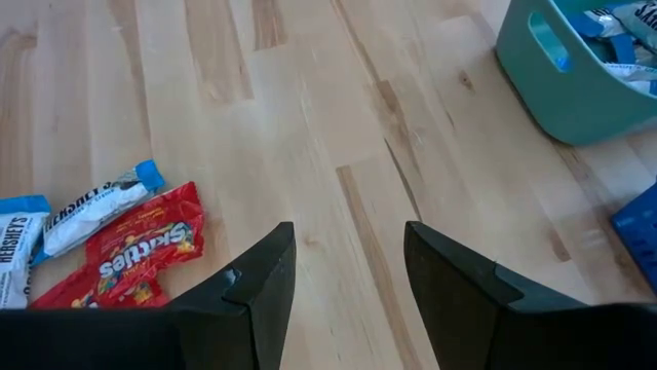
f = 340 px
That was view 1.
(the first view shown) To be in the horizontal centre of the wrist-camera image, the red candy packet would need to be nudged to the right.
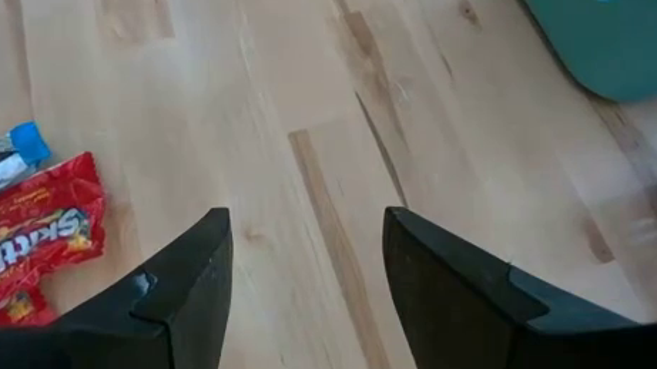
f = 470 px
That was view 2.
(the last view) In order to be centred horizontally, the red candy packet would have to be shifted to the right.
